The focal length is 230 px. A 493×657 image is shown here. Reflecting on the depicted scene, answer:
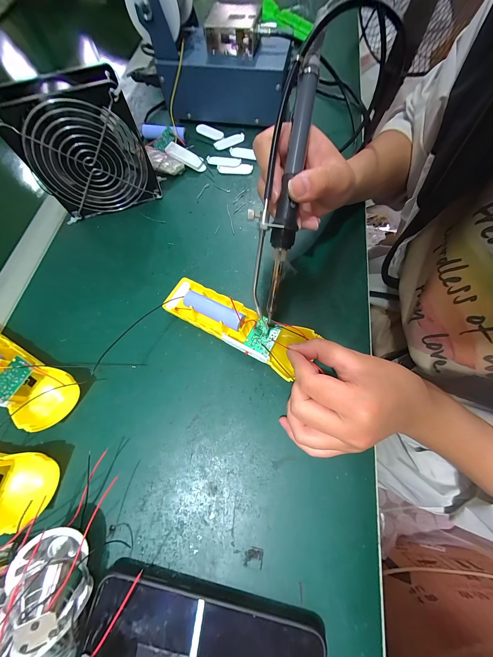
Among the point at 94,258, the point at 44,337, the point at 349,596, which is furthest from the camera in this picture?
the point at 94,258

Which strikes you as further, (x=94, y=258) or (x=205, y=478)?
(x=94, y=258)

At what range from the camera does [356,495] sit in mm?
198

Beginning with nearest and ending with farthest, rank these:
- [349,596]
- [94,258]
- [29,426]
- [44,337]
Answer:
[349,596], [29,426], [44,337], [94,258]

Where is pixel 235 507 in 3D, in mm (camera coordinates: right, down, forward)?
(-9, 151, 197)

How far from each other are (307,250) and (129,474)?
300 mm

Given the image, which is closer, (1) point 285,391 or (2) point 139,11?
(1) point 285,391

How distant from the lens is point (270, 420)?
0.727 ft

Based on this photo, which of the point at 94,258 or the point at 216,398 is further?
the point at 94,258

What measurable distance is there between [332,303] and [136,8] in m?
0.425

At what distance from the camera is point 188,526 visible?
0.633ft

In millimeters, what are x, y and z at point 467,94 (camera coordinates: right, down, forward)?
(192, -204, 202)

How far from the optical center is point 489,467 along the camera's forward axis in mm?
194

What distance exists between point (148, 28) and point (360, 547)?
1.964ft

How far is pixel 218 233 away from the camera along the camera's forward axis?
303 mm

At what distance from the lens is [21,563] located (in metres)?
0.160

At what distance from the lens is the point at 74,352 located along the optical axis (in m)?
0.251

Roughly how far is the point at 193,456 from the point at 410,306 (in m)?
0.279

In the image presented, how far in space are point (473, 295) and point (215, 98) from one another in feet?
1.390

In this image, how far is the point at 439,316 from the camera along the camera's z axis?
0.762 feet

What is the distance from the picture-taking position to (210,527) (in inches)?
7.57

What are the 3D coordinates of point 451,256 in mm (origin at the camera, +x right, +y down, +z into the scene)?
(191, -67, 217)

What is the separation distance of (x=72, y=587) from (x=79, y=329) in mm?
215
